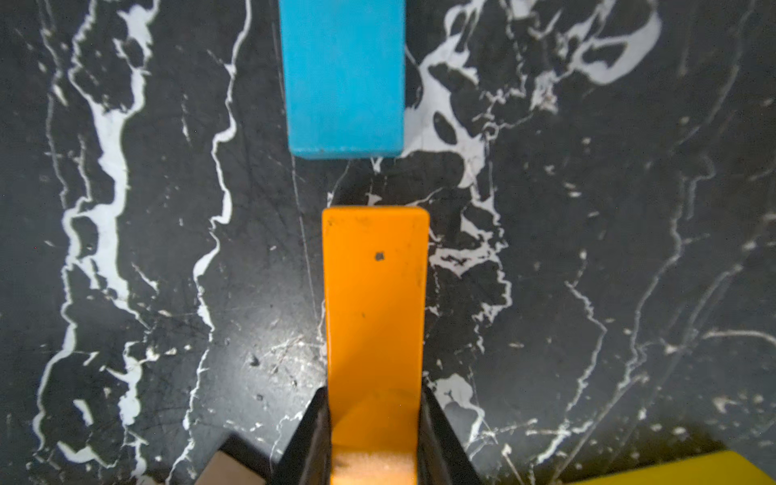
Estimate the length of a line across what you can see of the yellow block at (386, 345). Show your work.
Physical size ≈ 2.5 cm
Endpoints: (327, 345), (422, 345)
Size in pixels = 422 - 327 = 95 px
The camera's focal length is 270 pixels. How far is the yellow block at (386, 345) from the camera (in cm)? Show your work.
Depth = focal length * physical size / size in pixels = 270 * 2.5 / 95 = 7.1 cm
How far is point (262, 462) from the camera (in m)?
0.11
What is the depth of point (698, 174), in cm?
7.7
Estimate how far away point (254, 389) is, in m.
0.10
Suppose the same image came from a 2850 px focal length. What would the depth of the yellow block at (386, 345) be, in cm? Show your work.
Depth = focal length * physical size / size in pixels = 2850 * 2.5 / 95 = 75.0 cm
